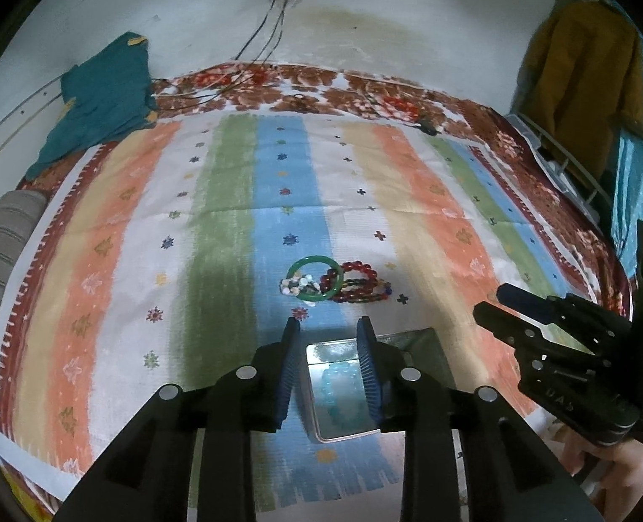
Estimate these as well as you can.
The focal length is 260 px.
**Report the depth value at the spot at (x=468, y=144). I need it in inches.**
~30.8 in

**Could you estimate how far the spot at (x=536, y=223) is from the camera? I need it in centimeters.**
~56.3 cm

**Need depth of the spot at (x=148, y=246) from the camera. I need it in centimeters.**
~32.5 cm

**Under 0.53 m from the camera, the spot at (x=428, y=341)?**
yes

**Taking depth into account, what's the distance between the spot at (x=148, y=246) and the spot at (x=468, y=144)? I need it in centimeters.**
~101.4 cm

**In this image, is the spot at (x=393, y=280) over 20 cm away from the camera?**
yes

